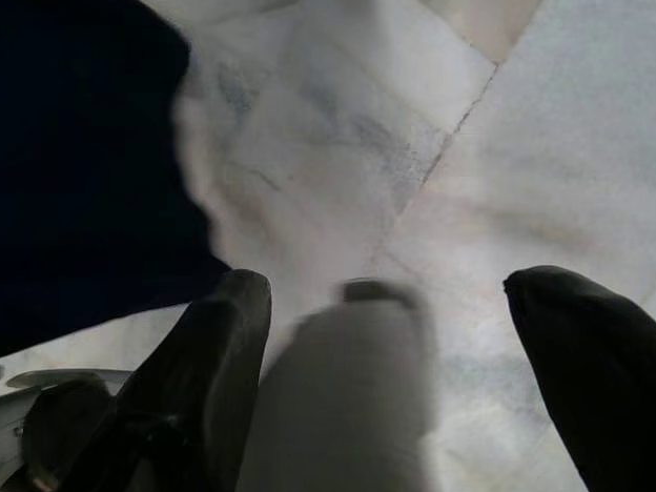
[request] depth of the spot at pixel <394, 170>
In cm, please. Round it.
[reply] About 60 cm.
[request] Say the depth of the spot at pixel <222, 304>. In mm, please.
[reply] Depth: 77 mm.
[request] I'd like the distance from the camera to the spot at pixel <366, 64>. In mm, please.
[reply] It's 604 mm away.
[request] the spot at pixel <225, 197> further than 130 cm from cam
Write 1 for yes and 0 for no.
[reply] 0
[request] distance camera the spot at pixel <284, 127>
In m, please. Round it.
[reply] It's about 0.63 m away.
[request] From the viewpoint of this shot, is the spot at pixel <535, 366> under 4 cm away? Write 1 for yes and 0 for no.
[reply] 0
